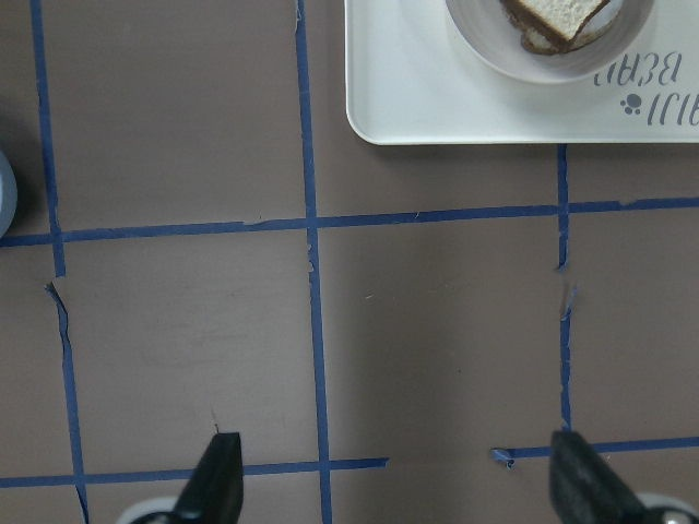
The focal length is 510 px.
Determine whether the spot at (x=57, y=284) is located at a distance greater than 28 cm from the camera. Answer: yes
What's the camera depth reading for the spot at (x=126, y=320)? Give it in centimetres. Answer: 48.4 cm
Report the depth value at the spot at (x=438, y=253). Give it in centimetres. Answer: 48.3 cm
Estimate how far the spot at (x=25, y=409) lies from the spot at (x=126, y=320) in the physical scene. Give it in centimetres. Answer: 13.3 cm
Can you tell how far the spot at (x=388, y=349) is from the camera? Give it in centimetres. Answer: 49.0 cm
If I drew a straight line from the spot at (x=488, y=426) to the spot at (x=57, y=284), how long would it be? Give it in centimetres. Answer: 43.6 cm
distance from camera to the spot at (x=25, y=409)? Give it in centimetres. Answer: 48.9 cm
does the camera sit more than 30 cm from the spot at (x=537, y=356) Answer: yes
